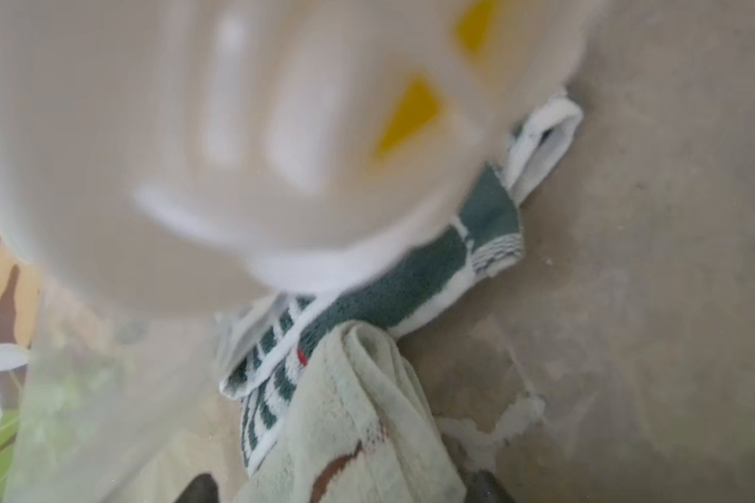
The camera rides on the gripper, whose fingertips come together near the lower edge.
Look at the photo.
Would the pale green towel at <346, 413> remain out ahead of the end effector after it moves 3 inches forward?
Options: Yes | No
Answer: No
